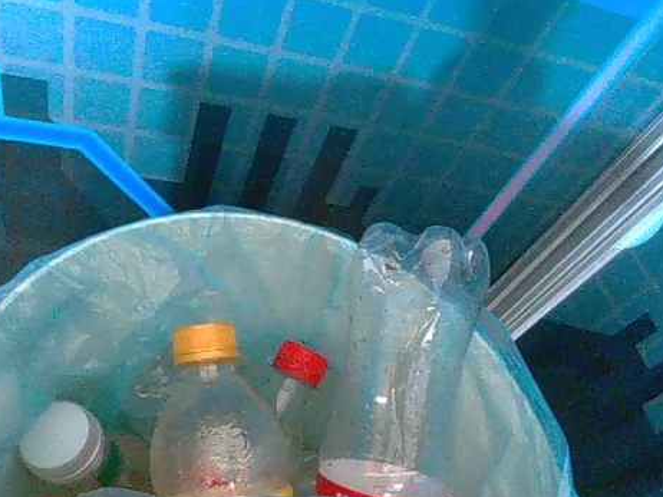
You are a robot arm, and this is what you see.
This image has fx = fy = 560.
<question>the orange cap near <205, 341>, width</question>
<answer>Approximately 1.6 centimeters.</answer>
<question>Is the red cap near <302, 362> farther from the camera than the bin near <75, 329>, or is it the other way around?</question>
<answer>The red cap.</answer>
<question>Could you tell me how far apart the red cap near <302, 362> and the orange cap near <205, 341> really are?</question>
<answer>Approximately 8.2 centimeters.</answer>
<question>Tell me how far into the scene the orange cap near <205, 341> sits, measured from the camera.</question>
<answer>Approximately 25.7 centimeters.</answer>
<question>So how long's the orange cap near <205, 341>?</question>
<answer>Approximately 2.9 centimeters.</answer>
